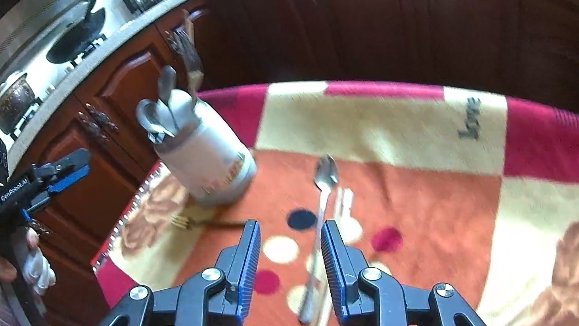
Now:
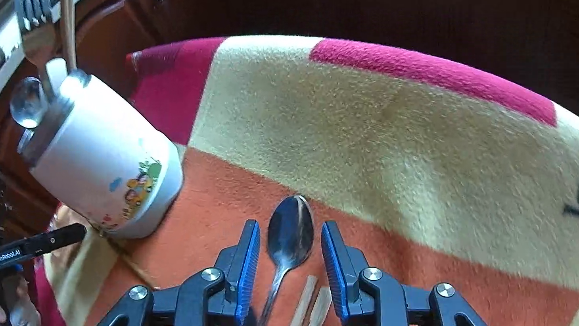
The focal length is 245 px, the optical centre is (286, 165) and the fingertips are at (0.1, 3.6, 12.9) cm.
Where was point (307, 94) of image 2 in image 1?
[324, 112]
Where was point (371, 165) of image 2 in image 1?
[358, 136]
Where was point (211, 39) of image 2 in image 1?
[259, 86]
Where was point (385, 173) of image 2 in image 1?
[364, 138]
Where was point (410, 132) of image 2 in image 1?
[373, 119]
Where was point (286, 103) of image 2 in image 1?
[314, 117]
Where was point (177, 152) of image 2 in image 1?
[249, 152]
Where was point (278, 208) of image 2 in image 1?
[317, 164]
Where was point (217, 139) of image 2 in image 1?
[275, 141]
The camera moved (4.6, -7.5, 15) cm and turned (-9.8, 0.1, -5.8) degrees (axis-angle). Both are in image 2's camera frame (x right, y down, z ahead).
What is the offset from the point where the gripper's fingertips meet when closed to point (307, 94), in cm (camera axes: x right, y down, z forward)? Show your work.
In image 1: (324, 112)
Lens distortion: too large to triangulate
Depth ≈ 15.0 cm
Right of the camera ≈ 1.3 cm
Down from the camera ≈ -4.5 cm
Offset = (right, down, depth) − fingertips = (1.3, -4.5, 15.0) − (0.1, 3.6, 12.9) = (1.2, -8.1, 2.1) cm
If I closed now, would that point be between the fingertips? no
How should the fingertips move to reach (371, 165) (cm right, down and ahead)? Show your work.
In image 1: (358, 136)
Lens distortion: small
Corrected for the turn = (358, 136) rotated by (9.8, -0.1, 5.8) degrees = (365, 100)
Parallax in y = 100 − 165 = -65 px
Pixels from centre = 100 − 165 = -65 px
Depth = (focal length × move down − pixels from centre × move ahead) / parallax = (245 × (-7.5) − (-65) × 15) / (-65) = (-1837.5 − (-975)) / (-65) = -862.5 / (-65) = 13.3 cm
Right of the camera ≈ 4.8 cm
Down from the camera ≈ 0.0 cm
Offset = (right, down, depth) − fingertips = (4.8, 0.0, 13.3) − (0.1, 3.6, 12.9) = (4.7, -3.6, 0.4) cm
If I closed now, would that point be between the fingertips? no
